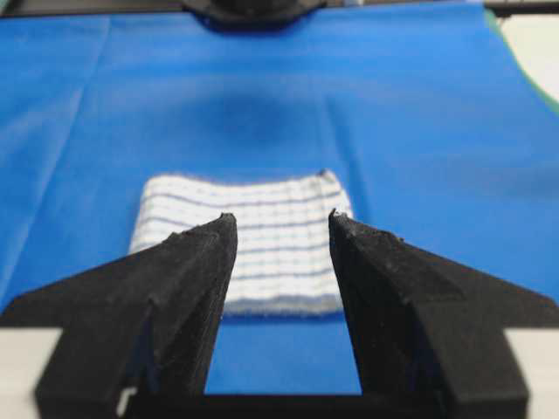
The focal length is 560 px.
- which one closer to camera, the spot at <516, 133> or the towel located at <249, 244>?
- The towel located at <249, 244>
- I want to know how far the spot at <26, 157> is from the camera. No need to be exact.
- 544 mm
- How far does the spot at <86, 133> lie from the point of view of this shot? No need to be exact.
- 574 mm
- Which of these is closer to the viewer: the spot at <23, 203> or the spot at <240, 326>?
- The spot at <240, 326>
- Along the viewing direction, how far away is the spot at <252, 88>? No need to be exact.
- 635 mm
